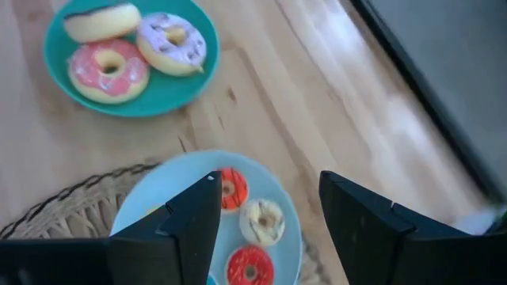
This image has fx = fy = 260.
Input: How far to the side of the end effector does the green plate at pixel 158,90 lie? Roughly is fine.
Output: 13 cm left
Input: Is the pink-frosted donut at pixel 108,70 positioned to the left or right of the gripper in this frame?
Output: left
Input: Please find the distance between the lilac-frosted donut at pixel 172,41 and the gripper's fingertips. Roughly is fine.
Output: 27 cm
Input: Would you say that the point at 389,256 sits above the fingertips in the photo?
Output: no
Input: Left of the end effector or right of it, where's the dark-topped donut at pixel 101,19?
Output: left
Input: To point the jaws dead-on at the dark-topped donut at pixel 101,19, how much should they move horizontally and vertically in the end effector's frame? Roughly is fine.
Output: 18 cm left / 8 cm up
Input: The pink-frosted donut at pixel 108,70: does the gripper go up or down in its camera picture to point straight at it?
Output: up
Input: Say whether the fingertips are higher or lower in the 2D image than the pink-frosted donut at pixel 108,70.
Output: lower
